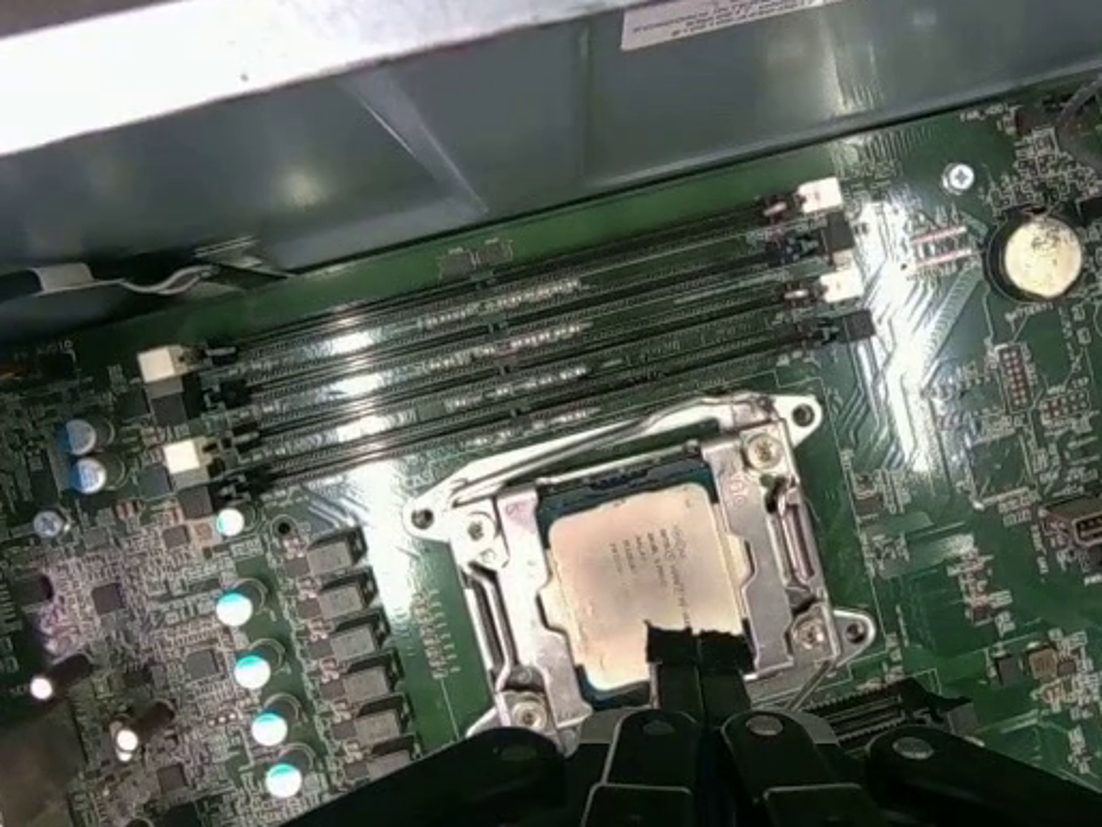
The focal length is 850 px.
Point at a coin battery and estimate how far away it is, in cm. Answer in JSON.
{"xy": [1034, 260], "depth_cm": 20.7}
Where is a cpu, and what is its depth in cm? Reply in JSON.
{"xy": [642, 577], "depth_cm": 20.0}
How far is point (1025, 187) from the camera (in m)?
0.21
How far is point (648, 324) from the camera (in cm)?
20.4
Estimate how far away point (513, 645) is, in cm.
20.1
